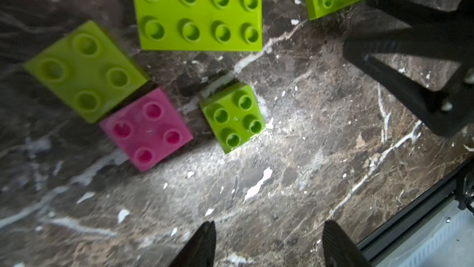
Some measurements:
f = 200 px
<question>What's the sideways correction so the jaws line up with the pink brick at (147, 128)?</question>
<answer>That's 62 millimetres left.</answer>
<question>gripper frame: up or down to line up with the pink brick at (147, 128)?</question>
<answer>It's up.</answer>
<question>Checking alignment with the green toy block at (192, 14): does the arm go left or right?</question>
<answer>Left, judging by the image.</answer>
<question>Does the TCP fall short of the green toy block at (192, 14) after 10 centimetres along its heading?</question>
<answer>Nope</answer>
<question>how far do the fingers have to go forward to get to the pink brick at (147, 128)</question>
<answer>27 millimetres forward.</answer>
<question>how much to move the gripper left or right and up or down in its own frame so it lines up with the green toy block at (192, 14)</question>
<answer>Shift 38 millimetres left and 87 millimetres up.</answer>
